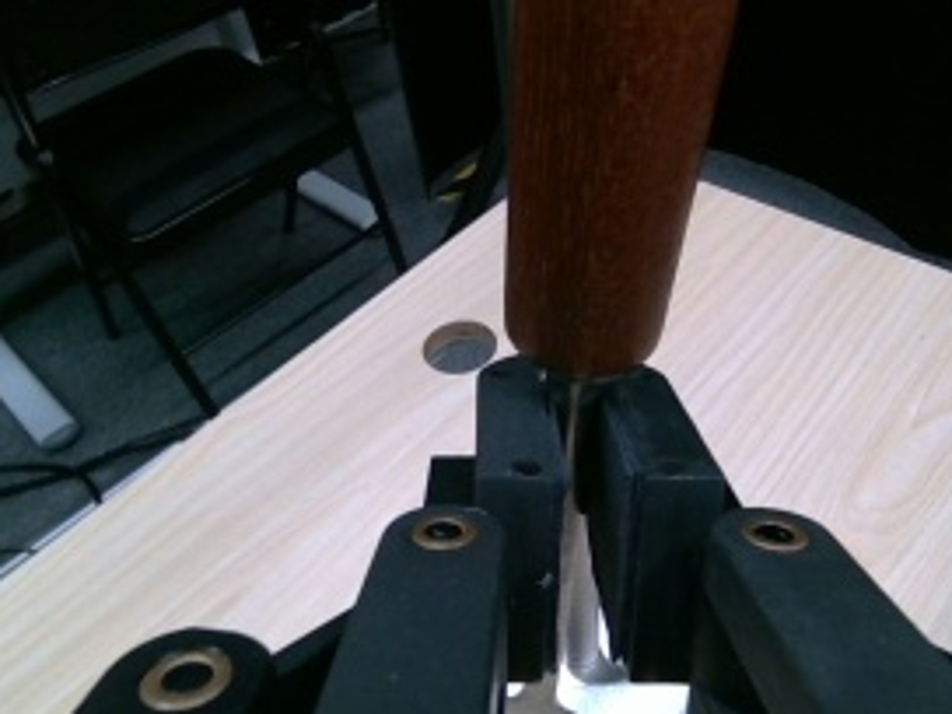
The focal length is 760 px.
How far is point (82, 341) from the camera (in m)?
1.550
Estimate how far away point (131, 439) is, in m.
1.369
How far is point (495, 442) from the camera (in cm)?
8.6
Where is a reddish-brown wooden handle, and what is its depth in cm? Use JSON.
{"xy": [614, 61], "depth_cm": 7.2}
